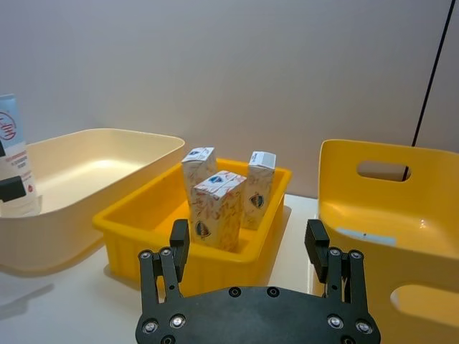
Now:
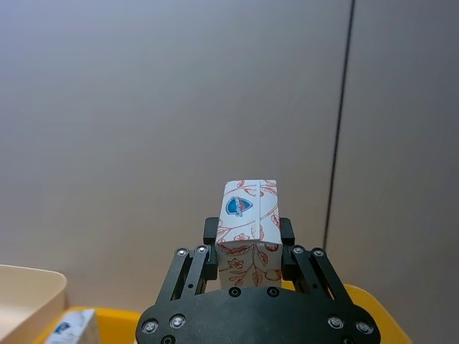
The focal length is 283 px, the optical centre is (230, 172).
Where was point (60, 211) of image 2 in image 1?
[177, 85]
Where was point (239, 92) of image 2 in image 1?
out of view
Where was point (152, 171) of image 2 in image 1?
[255, 42]
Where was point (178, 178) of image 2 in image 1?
[280, 46]
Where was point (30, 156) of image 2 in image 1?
[153, 36]
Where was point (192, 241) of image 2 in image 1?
[289, 108]
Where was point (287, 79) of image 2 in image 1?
out of view
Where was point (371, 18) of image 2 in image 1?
out of view
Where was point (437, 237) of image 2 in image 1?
out of view
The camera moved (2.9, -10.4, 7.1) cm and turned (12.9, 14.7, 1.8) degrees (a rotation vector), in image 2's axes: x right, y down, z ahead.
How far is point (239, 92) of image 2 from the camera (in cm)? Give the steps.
Match in image 1: out of view, so can't triangulate
Depth ≈ 39.2 cm
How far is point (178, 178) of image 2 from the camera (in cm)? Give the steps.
Match in image 1: (280, 46)
Lens distortion: small
Without the rotation = (280, 46) rotated by (-12.9, -14.7, -1.8) degrees = (203, 117)
Parallax in y = 117 - 178 = -61 px
Pixels from centre = 117 - 172 = -55 px
Depth = (focal length · move down - pixels from centre · move ahead) / parallax = (283 · (-10.4) - (-55) · 7.1) / (-61) = (-2943.2 - (-390.5)) / (-61) = -2552.7 / (-61) = 41.8 cm
